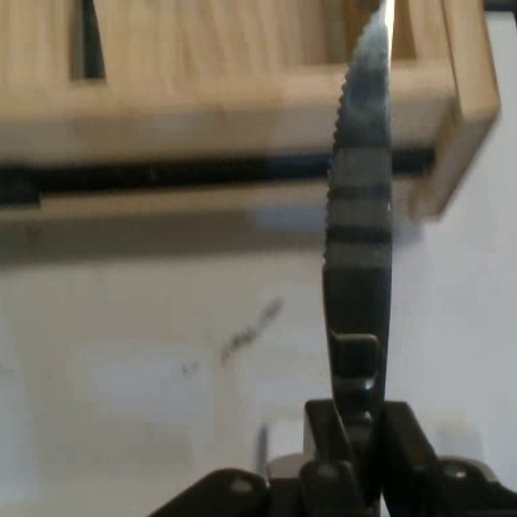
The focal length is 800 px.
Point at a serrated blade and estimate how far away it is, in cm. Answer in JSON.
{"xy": [359, 231], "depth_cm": 17.3}
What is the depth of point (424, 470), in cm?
14.3
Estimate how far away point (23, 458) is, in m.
0.38
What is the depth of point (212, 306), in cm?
39.9
